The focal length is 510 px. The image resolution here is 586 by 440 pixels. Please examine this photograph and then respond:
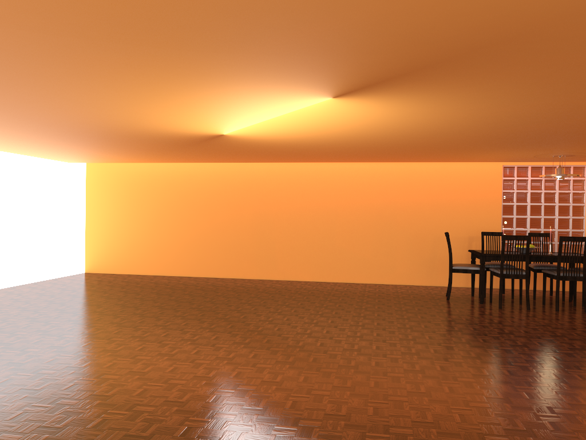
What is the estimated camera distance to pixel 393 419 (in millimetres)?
2468

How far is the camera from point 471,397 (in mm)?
2783

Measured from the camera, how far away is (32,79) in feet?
9.25

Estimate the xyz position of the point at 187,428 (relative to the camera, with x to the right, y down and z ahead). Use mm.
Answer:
(-484, 954, 2327)

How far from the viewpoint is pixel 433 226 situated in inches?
284

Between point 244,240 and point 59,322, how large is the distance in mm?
3526

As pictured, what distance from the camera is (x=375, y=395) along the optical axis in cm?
279

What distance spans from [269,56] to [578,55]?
1.39 m

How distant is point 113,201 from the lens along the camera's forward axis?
805cm

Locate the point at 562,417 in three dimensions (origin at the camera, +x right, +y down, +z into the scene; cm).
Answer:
(134, 98, 252)

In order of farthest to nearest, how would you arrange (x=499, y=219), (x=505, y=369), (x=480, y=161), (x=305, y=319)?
(x=499, y=219) > (x=480, y=161) > (x=305, y=319) > (x=505, y=369)

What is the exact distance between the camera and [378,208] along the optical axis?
7.34 meters

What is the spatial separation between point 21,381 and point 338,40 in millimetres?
2563

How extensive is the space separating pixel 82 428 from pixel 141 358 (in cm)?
113

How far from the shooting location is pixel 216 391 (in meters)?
2.81

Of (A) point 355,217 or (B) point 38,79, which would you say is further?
(A) point 355,217

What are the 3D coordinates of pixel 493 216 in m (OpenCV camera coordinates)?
(2.79, -0.04, 7.07)

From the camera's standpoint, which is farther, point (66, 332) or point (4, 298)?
point (4, 298)

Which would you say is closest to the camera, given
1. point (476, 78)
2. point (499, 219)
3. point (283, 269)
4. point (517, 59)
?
point (517, 59)

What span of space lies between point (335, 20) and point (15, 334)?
3.57m

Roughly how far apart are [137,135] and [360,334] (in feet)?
9.06

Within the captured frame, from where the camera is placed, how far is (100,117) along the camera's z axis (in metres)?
3.94

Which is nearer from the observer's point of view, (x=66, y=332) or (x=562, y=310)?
(x=66, y=332)
